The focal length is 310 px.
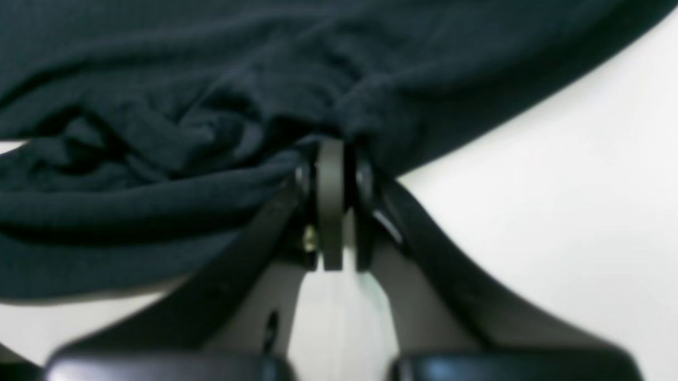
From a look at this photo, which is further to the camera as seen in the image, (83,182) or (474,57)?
(83,182)

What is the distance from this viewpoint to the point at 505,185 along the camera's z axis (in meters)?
0.115

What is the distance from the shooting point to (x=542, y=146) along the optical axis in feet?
0.373

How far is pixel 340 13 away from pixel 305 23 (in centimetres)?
1.5

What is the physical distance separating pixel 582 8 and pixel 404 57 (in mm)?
61

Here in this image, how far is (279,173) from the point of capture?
120 millimetres

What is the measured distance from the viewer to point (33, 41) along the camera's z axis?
16.9cm

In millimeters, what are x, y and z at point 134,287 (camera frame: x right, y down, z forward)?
(-95, 45, 144)

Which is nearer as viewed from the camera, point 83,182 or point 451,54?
point 451,54

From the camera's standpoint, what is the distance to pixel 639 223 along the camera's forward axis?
104 mm

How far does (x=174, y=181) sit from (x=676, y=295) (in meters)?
0.191

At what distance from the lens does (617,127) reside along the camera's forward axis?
0.108m

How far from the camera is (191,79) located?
0.134 m

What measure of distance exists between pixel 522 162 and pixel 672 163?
1.89 inches

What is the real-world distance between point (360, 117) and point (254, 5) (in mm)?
77

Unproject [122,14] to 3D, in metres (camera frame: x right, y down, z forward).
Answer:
(-0.111, -0.090, 0.157)

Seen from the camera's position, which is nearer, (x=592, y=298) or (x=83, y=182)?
(x=592, y=298)

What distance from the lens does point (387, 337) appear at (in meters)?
0.120

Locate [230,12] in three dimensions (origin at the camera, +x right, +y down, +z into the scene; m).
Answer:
(-0.050, -0.083, 0.142)

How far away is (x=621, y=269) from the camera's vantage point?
0.104 meters

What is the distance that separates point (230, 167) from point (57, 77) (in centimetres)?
11.8
